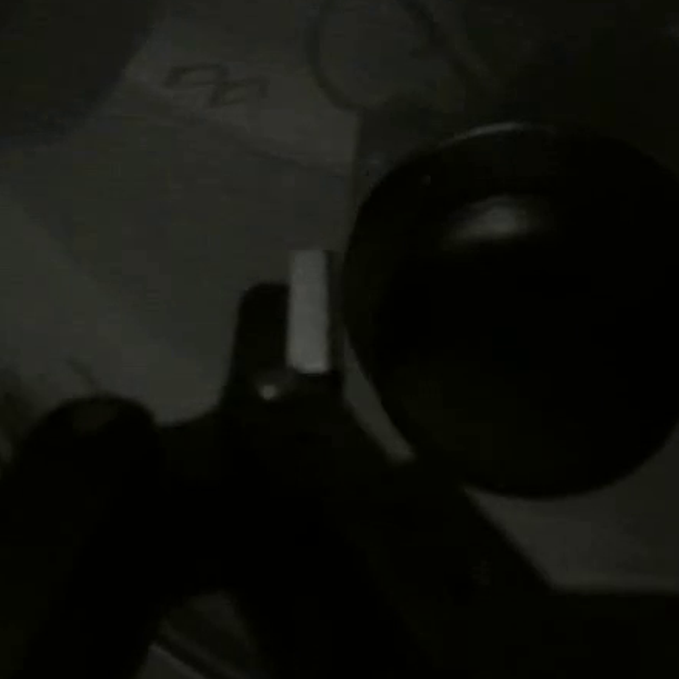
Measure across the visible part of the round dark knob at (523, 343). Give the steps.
True span: about 5.3 cm
Edges: (509, 496), (544, 128)
Apparent span = sqrt((544 - 509)^2 + (496 - 128)^2) = 370 px
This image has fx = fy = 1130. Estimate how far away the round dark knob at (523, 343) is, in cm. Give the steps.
Depth = focal length * true span / apparent span = 1130 * 5.3 / 370 = 16.2 cm
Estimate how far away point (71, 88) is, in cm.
22.0
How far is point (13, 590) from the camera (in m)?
0.092
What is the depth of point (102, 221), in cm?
22.9
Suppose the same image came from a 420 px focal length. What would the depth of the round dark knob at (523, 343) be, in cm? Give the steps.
Depth = focal length * true span / apparent span = 420 * 5.3 / 370 = 6.0 cm
